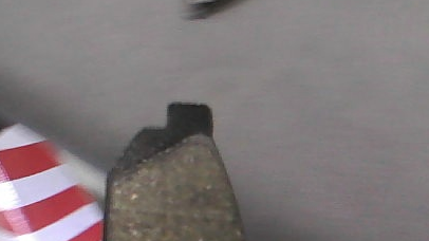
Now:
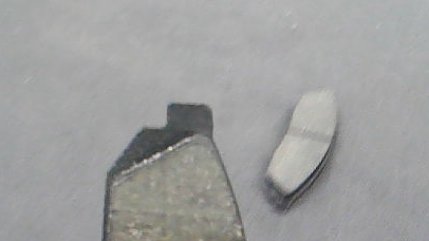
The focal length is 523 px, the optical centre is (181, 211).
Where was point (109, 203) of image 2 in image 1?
moved
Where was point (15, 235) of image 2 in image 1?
[350, 134]
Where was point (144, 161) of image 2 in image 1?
moved
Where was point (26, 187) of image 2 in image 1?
[362, 95]
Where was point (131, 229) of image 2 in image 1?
moved
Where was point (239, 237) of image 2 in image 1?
moved
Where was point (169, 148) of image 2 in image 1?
moved
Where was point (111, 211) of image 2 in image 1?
moved
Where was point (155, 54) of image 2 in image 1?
out of view
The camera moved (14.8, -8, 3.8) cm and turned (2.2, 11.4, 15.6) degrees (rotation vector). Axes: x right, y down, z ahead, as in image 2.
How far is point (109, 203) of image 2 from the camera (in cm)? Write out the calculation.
Match in image 1: it moved, so can't triangulate
Estimated depth ≈ 11.7 cm
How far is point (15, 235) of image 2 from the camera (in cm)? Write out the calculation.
Match in image 1: (350, 134)
Lens distortion: small
Corrected for the turn = (350, 134) rotated by (-2.2, -11.4, -15.6) degrees = (219, 130)
Shift in x = 219 - 15 = 204 px
Pixels from centre = 219 - 181 = 38 px
Depth = (focal length * move right - pixels from centre * move ahead) / shift = (523 * 14.8 - 38 * 3.8) / 204 = (7740.4 - 144.4) / 204 = 7596 / 204 = 37.2 cm
